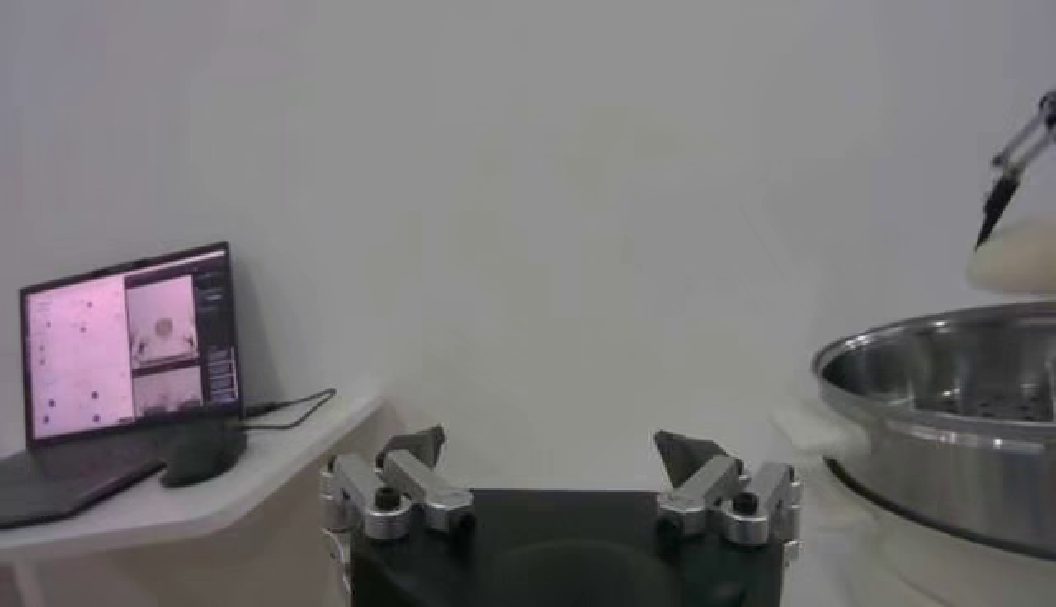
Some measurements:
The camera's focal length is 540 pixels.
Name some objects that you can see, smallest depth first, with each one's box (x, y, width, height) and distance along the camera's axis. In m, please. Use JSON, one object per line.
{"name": "metal steamer pot", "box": [813, 304, 243, 257], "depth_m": 0.465}
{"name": "black computer mouse", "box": [160, 421, 88, 66], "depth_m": 0.539}
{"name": "black laptop", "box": [0, 242, 241, 286], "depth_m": 0.796}

